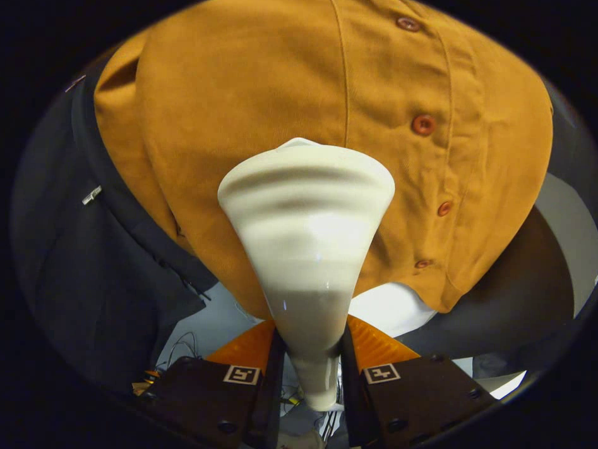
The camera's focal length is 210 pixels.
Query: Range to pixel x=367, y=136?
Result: 108 mm
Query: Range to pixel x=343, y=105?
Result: 98 mm
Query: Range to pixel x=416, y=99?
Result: 88 mm
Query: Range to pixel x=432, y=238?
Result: 150 mm
